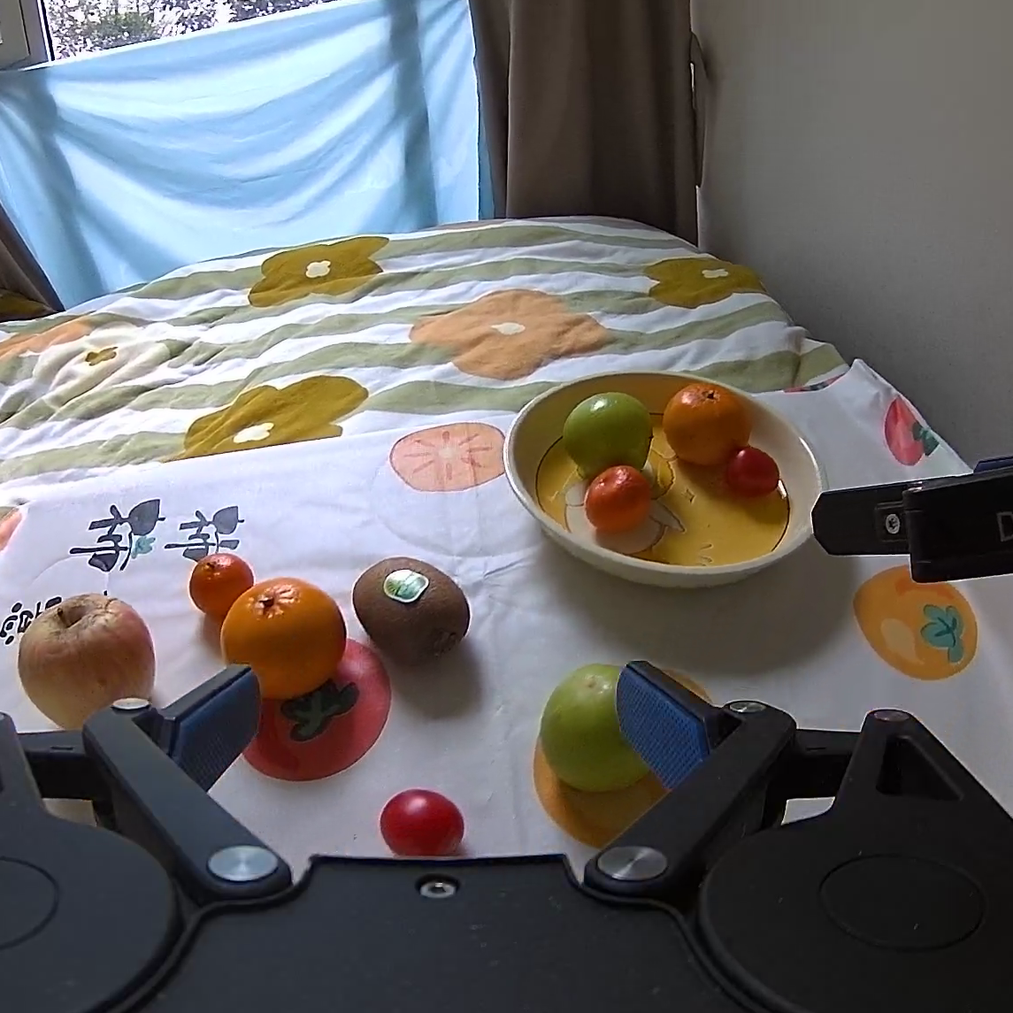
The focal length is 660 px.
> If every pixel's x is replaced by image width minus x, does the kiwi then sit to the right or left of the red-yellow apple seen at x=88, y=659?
left
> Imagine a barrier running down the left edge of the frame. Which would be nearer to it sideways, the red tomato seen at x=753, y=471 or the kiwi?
the kiwi
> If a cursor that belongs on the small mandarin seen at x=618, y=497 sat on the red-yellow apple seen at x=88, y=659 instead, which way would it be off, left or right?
left
